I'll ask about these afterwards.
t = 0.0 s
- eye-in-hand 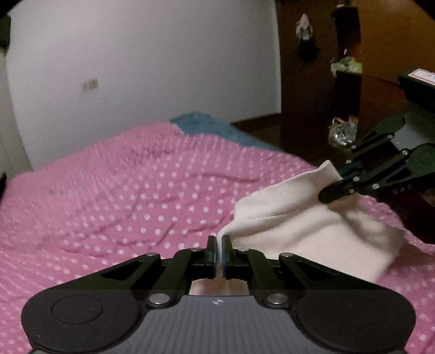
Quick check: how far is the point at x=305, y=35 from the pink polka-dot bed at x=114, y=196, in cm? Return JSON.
{"result_cm": 269}
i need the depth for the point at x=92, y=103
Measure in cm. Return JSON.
{"result_cm": 155}
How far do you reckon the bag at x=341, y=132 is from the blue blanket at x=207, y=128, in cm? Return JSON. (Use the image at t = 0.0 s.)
{"result_cm": 149}
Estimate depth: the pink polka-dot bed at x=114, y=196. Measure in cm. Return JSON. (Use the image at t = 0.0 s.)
{"result_cm": 36}
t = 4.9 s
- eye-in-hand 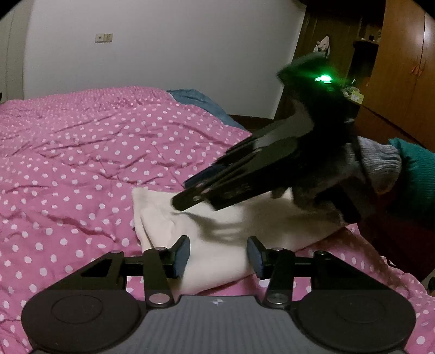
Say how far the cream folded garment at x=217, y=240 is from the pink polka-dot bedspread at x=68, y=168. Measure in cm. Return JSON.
{"result_cm": 28}
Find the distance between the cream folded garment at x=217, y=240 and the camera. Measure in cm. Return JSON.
{"result_cm": 18}
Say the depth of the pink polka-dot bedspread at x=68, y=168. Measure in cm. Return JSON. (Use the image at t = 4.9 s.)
{"result_cm": 27}
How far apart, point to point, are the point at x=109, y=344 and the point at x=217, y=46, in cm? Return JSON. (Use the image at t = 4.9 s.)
{"result_cm": 249}
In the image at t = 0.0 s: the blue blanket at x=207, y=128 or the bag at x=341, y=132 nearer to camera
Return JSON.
{"result": "blue blanket"}
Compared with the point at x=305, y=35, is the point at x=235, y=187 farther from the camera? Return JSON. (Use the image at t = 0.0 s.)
{"result": false}
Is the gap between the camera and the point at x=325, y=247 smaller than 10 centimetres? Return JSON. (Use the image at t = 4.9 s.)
{"result": false}
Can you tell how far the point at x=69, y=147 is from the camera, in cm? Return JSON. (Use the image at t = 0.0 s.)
{"result_cm": 161}
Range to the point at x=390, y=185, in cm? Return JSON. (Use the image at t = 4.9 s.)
{"result_cm": 15}
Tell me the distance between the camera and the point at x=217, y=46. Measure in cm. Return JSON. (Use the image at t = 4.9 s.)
{"result_cm": 187}
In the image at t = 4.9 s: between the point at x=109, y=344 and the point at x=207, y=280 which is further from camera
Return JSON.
{"result": "point at x=207, y=280"}
